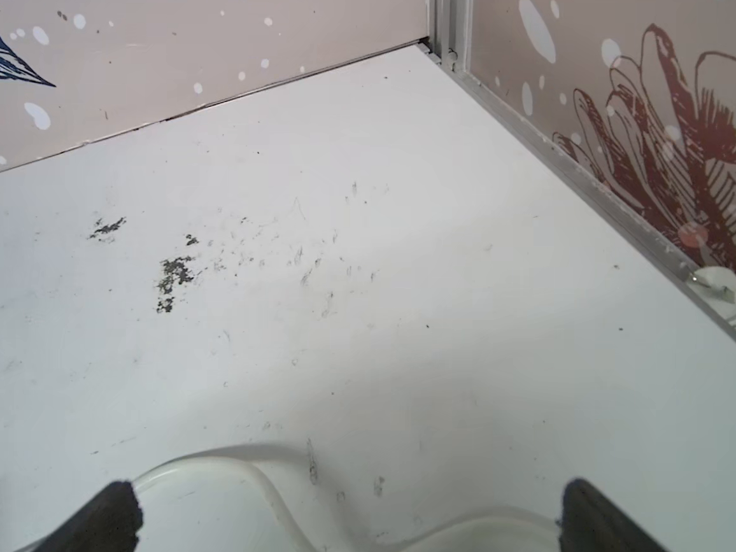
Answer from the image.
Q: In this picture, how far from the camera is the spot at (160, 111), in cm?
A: That's 46.4 cm.
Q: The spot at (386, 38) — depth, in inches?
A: It's about 19.6 in away.
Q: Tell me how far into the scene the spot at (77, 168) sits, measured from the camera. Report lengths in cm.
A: The spot at (77, 168) sits about 39.5 cm away.
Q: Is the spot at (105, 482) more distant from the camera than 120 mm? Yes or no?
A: yes
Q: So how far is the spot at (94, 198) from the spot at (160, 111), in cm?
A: About 14.9 cm, straight-line.
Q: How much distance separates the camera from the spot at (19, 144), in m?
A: About 0.434 m.
